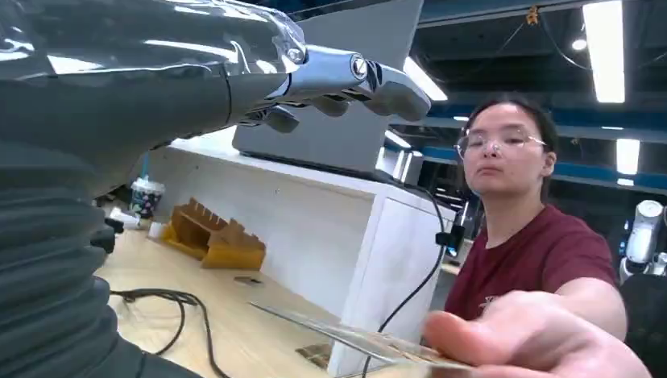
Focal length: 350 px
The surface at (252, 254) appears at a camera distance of 0.76 meters.
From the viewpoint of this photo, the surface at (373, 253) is 0.40 meters away.
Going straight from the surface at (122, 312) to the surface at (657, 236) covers 1.84 meters.
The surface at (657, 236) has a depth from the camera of 1.36 meters.
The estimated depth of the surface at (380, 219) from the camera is 0.40 meters.
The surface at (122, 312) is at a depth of 0.39 meters.
